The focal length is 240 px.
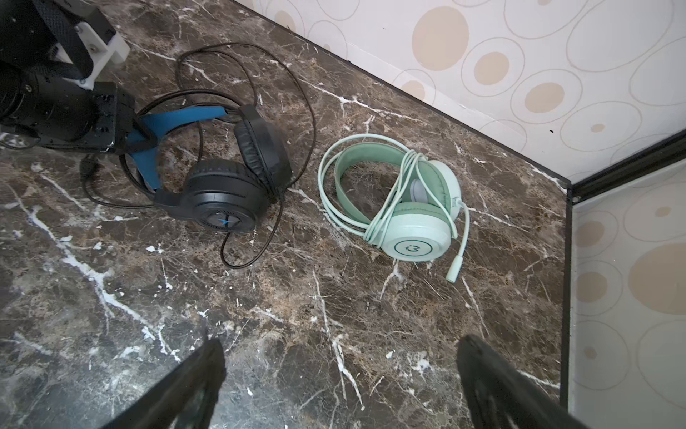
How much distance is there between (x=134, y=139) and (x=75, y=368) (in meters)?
0.255

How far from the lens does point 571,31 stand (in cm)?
37.0

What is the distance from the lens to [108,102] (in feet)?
0.836

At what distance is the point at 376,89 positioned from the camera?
20.33 inches

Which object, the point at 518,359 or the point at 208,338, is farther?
the point at 518,359

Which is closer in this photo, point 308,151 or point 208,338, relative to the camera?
point 208,338

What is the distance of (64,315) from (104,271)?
0.054 meters

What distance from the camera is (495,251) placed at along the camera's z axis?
41.7 centimetres

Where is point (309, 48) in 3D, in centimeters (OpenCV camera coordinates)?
(-7.3, -33.5, 52.7)

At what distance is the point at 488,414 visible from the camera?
7.9cm

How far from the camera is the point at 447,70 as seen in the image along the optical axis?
491mm

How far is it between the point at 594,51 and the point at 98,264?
769 mm

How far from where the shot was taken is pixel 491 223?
1.437 ft

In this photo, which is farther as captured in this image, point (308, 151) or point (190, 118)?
point (308, 151)

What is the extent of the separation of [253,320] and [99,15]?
1.198 ft

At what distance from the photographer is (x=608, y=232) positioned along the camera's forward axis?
0.460m

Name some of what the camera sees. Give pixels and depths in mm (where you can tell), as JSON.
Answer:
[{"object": "bright blue inner band", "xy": [178, 117]}, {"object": "thin black cord", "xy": [313, 129]}, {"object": "mint-green plastic headset", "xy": [419, 238], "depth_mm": 307}, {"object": "black plastic headset", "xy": [222, 197], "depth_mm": 248}]

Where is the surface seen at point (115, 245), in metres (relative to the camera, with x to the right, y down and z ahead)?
(-0.302, 0.041, 0.319)
